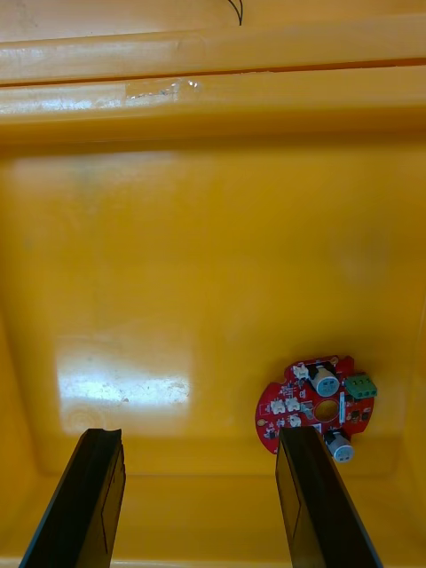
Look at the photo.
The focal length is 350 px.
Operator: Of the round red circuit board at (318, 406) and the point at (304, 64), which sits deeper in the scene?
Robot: The round red circuit board at (318, 406).
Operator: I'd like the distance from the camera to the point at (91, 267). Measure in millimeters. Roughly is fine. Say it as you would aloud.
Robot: Two hundred thirty-eight millimetres.
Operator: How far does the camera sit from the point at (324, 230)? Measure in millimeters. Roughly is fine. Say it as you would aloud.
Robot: Two hundred twenty-one millimetres.
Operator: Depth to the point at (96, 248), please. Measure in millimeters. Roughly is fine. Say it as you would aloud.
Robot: Two hundred thirty-three millimetres.
